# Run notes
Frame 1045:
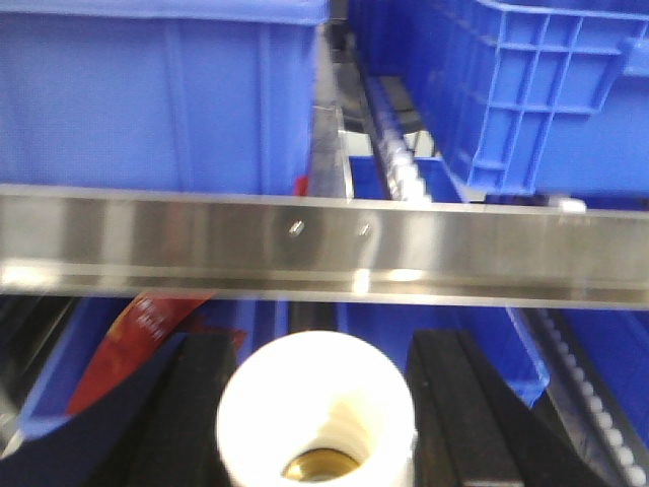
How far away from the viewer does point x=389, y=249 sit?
Somewhere near 41.1 cm.

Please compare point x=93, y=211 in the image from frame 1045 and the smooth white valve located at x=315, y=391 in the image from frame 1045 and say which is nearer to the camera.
Should be the smooth white valve located at x=315, y=391 in the image from frame 1045.

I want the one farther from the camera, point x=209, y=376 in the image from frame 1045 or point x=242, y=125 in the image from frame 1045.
Looks like point x=242, y=125 in the image from frame 1045.

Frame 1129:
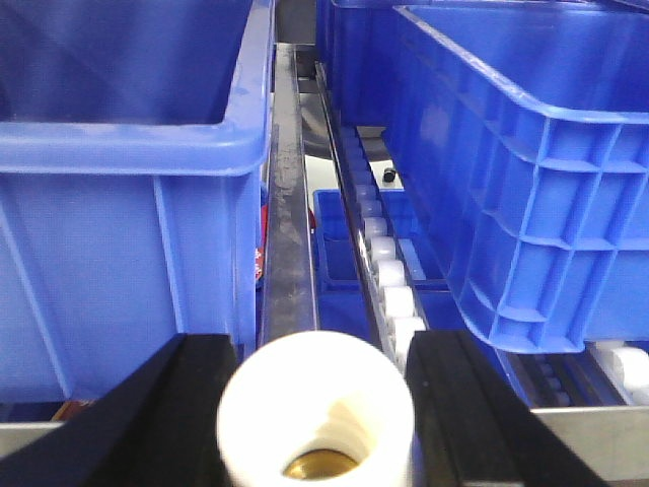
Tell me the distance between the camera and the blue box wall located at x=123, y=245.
About 22.0 cm.

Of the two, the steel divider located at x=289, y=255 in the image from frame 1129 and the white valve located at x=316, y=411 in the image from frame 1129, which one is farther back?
Probably the steel divider.

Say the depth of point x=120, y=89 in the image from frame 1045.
Roughly 33.9 cm.

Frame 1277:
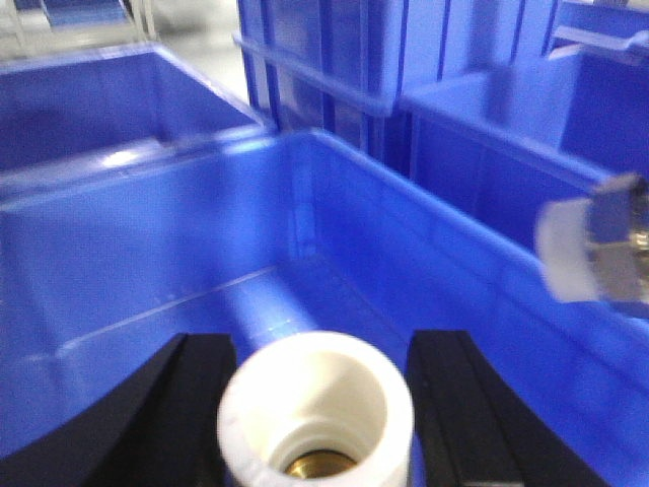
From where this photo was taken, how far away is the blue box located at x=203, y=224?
Roughly 50.2 cm from the viewpoint.

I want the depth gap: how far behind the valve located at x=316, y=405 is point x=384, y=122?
That's about 48.2 cm.

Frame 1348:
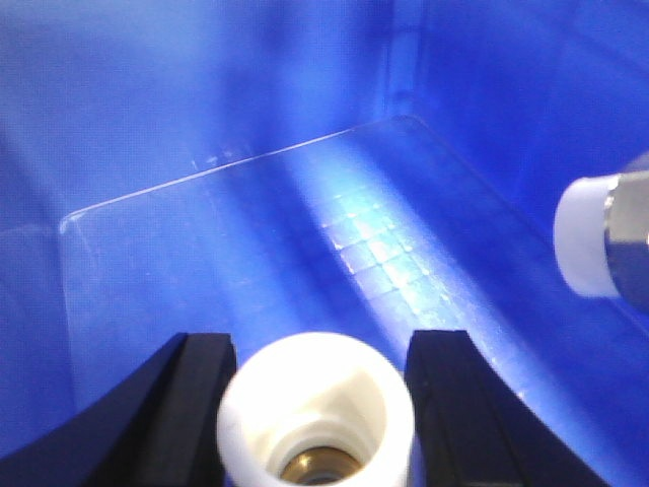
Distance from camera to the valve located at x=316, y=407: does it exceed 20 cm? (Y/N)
N

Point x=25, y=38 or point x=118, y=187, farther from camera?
Point x=118, y=187, I'd say.

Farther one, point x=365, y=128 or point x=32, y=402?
point x=365, y=128

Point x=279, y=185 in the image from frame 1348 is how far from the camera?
36.2 cm, roughly.

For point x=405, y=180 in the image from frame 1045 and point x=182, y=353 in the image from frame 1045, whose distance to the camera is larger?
Point x=405, y=180 in the image from frame 1045 is the more distant one.

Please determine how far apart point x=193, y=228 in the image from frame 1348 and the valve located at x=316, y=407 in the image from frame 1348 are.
Around 24.8 cm, point to point.

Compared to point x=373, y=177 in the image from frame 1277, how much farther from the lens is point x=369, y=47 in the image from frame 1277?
My estimate is 11.4 cm.

